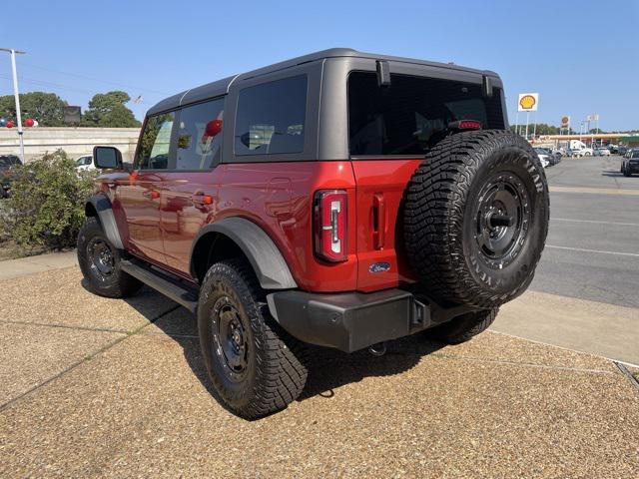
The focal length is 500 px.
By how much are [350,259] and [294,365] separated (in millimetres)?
710

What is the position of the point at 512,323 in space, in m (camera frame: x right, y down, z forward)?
(1.76, 0.77, 4.51)

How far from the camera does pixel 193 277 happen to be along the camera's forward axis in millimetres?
3518

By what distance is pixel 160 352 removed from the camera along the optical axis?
391 centimetres

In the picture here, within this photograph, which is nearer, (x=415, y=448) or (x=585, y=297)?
(x=415, y=448)

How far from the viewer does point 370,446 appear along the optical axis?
2621 millimetres

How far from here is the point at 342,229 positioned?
2459mm

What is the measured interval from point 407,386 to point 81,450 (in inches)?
77.5

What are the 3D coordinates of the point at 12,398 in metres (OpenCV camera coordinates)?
(-2.00, 1.04, 3.22)

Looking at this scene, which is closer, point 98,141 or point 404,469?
point 404,469

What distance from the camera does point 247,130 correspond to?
3.10 meters

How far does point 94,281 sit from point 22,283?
1.36 meters

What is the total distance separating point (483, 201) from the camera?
8.68ft

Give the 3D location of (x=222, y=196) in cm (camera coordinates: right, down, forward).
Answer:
(-61, -27, 311)

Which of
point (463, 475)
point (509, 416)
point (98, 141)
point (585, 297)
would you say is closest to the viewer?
point (463, 475)

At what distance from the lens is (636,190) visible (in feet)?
66.6

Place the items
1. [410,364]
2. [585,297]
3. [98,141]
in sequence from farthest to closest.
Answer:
[98,141] → [585,297] → [410,364]

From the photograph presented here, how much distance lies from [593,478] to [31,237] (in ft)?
27.2

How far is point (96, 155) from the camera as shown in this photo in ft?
15.7

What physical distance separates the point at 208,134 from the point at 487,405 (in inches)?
101

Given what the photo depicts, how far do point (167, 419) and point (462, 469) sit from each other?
5.51ft

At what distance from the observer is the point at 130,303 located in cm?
525

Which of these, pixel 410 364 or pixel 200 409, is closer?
pixel 200 409
